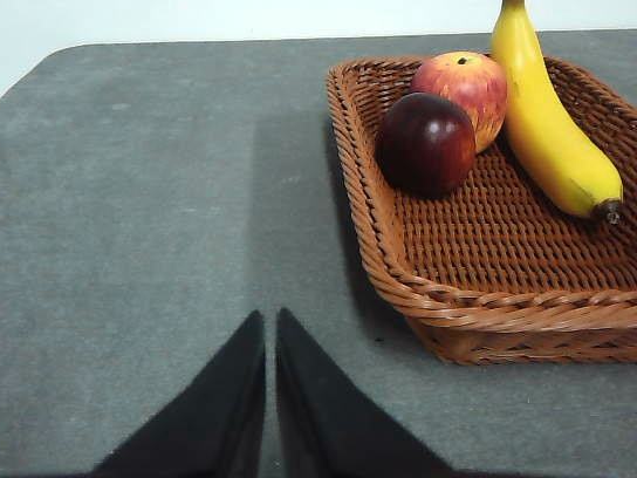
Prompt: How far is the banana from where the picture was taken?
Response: 32.5 centimeters.

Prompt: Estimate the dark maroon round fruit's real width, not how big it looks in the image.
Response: 6.2 centimeters.

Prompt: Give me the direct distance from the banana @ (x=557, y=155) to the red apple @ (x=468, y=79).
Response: 7.7 centimeters.

